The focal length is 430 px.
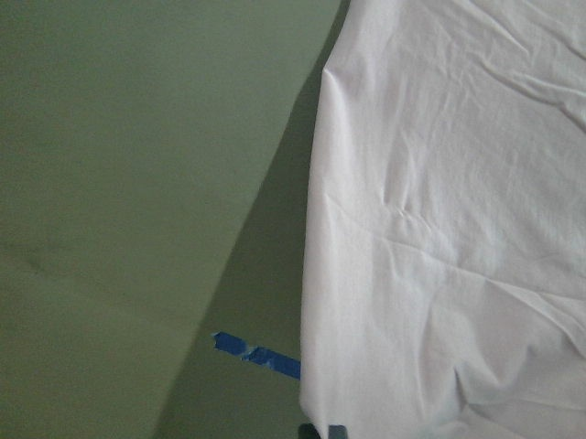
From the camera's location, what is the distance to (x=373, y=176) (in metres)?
0.253

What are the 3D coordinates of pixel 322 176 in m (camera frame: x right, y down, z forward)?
(0.017, -0.026, 0.243)

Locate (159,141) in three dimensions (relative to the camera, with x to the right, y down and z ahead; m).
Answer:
(-0.077, -0.046, 0.245)

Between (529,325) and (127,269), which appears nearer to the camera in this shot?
(127,269)

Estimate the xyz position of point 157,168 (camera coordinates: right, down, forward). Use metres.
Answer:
(-0.078, -0.031, 0.244)

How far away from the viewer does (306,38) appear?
253 millimetres

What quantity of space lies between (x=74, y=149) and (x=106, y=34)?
0.226 ft

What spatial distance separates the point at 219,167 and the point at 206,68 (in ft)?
0.193

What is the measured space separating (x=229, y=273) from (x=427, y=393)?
0.439ft

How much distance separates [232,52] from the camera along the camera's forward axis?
0.818ft

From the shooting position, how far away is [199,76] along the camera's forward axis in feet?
0.812

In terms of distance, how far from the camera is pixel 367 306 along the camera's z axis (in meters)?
0.250

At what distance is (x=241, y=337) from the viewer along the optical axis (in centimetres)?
24.6

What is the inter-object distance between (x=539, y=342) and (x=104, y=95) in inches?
11.76

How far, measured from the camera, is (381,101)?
0.839 feet

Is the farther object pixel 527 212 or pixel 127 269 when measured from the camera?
pixel 527 212

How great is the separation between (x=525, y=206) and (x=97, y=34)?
0.897 feet

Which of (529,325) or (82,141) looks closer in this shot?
(82,141)

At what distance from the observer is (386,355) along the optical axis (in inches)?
9.68

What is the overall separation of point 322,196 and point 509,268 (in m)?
0.131

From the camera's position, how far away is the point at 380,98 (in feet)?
0.839
